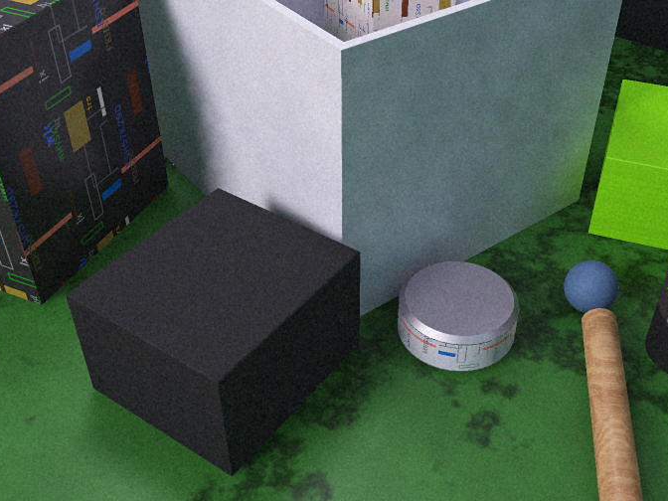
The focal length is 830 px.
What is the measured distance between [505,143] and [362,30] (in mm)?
140

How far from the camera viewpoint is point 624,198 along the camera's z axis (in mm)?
659

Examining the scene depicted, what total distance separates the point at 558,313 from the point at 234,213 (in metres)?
0.25

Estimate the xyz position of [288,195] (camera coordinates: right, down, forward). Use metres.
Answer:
(-0.032, -0.040, 0.601)

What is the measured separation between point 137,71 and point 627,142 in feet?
1.29

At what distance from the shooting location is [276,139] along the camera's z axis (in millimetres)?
582

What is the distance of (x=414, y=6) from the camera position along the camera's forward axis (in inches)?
24.14

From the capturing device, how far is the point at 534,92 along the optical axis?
605 millimetres

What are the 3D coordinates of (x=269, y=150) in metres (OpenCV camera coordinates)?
(-0.046, -0.071, 0.598)

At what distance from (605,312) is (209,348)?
11.20 inches

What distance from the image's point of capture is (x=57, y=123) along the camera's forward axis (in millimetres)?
594

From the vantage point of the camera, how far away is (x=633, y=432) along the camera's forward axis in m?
0.53

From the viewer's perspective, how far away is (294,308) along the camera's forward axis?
0.50 m

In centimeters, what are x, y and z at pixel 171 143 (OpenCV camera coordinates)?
(-14.7, -9.6, 75.9)

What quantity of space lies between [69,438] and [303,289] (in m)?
0.18

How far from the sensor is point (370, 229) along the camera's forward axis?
0.57m

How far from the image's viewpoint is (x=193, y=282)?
520 millimetres
